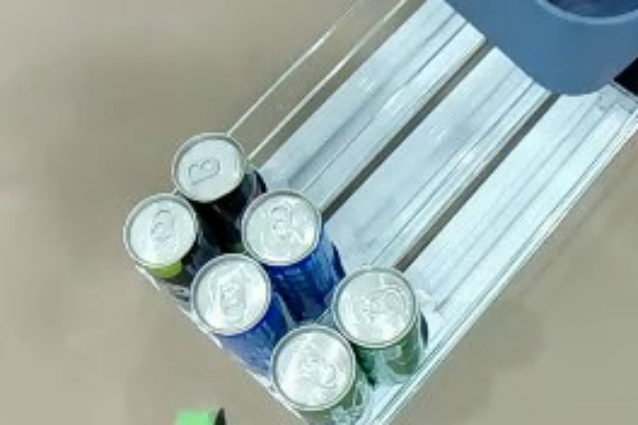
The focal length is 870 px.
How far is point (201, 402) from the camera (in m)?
0.64
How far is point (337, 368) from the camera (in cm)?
50.8
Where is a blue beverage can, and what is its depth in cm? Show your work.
Location: (240, 312)
Edges: (216, 339), (271, 285)
Size in pixels = √((271 - 216)² + (339 - 285)²) = 77 px
Actual size ≈ 4.8 cm
Depth = focal length · actual size / size in pixels = 870 · 4.8 / 77 = 54.2 cm
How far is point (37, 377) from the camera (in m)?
0.65
